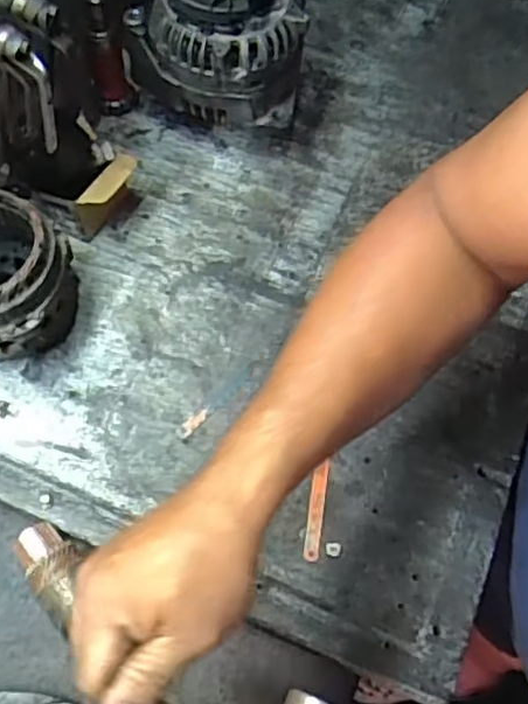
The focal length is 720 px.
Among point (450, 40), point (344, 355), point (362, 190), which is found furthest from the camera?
point (450, 40)

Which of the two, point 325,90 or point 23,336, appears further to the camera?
point 325,90

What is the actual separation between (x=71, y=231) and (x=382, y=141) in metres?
0.36

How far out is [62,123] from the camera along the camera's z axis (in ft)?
2.14

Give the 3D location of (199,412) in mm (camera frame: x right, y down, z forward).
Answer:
(-59, 54, 658)

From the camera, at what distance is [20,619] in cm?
60.8

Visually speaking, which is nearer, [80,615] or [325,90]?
[80,615]

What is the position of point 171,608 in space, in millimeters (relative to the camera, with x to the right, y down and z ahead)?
(-46, 126, 364)

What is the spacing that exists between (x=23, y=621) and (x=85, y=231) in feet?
1.21

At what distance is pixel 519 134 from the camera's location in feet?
1.18

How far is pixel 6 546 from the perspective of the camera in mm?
634

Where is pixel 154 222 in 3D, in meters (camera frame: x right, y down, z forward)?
(-0.115, -0.136, 0.753)

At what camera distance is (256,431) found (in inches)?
15.96

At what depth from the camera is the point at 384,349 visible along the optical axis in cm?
42.9

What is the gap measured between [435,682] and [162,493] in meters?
0.26

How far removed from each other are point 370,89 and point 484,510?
1.648 ft

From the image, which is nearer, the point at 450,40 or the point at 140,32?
the point at 140,32

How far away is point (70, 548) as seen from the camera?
601mm

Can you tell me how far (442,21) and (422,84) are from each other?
0.10 meters

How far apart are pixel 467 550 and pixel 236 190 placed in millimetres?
425

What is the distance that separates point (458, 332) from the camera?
1.449 ft

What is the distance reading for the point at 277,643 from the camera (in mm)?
592

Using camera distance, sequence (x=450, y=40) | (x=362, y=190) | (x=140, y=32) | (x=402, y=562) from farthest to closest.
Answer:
(x=450, y=40)
(x=362, y=190)
(x=140, y=32)
(x=402, y=562)
